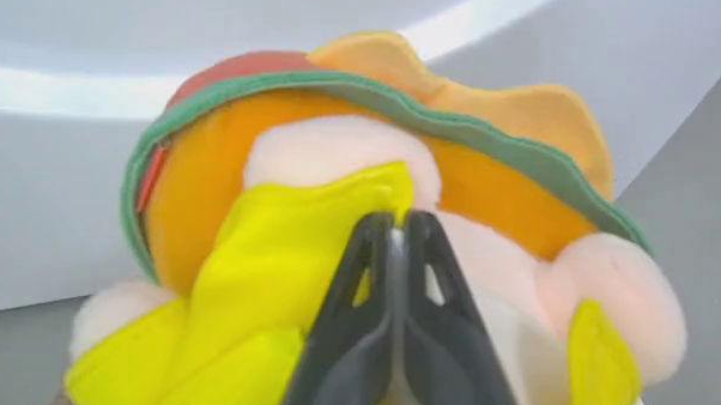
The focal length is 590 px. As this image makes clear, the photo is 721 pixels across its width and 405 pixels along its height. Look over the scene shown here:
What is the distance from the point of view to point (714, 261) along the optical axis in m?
0.530

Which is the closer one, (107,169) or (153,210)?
(153,210)

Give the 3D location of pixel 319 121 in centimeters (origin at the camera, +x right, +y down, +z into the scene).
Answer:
(-1.0, -1.8, 13.5)

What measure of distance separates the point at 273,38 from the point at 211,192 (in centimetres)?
17.0

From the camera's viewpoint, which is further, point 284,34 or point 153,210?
point 284,34

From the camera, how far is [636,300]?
0.389ft

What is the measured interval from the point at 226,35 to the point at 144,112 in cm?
5.6

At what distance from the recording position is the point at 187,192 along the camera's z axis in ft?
0.473

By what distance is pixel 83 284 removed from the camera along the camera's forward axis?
450 mm

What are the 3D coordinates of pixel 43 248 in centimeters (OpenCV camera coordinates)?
(-20.4, 3.0, 39.4)

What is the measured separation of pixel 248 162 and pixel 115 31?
0.178 metres

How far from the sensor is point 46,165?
1.040ft

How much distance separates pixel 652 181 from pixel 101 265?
500mm

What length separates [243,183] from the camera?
13.6 cm

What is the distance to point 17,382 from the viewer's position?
466 mm

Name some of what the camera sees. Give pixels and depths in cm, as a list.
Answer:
- toy (486, 185): 14.5 cm

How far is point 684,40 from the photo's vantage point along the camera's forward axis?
320 mm

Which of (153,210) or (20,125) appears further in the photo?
(20,125)
